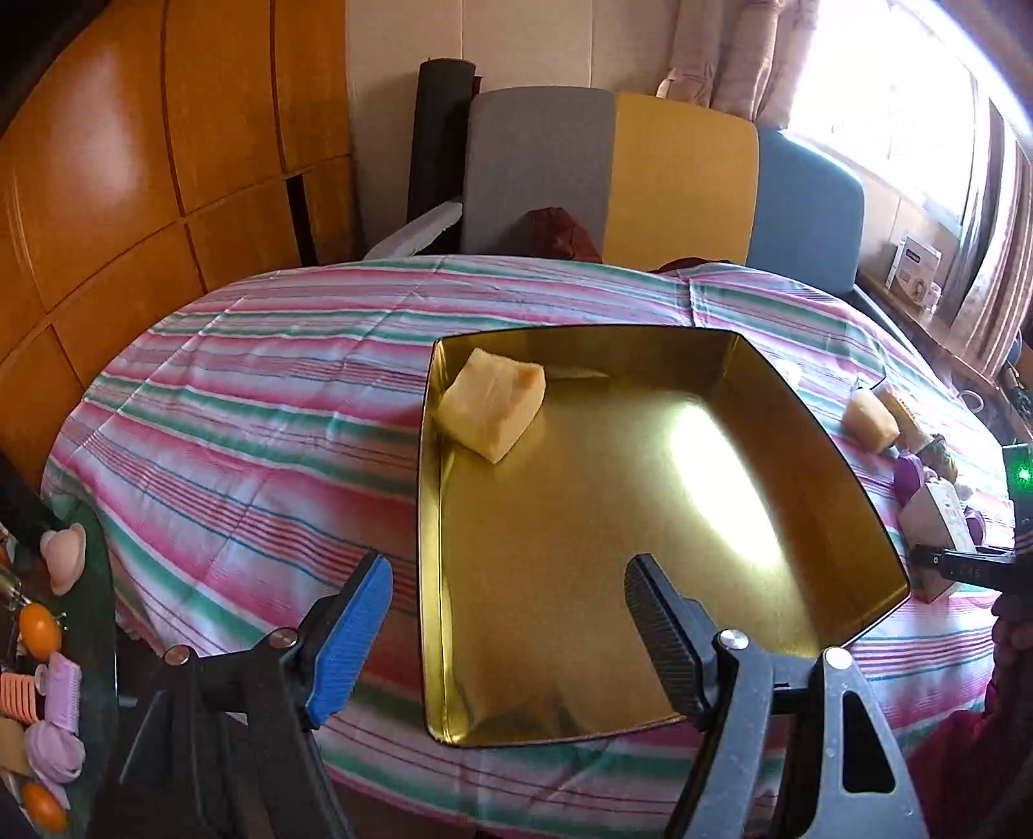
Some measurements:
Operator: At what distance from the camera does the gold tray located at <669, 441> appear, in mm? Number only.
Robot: 285
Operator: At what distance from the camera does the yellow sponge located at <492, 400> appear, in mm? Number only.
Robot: 257
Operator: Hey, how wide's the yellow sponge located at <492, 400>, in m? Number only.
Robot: 0.060
